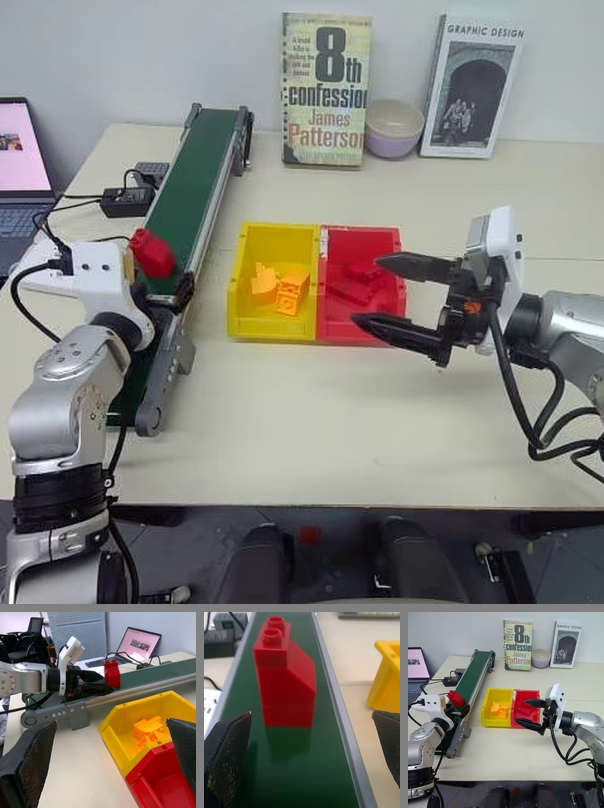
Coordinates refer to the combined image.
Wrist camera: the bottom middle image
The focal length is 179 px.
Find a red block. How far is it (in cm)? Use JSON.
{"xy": [285, 672], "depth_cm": 9.1}
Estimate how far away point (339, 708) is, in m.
0.13
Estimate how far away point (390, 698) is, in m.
0.18
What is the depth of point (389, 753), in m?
0.09
